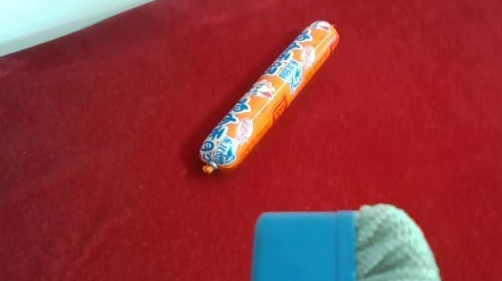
The sausage measures 2.8 cm across.
Looking through the camera, the sausage is about 42.5 cm away.
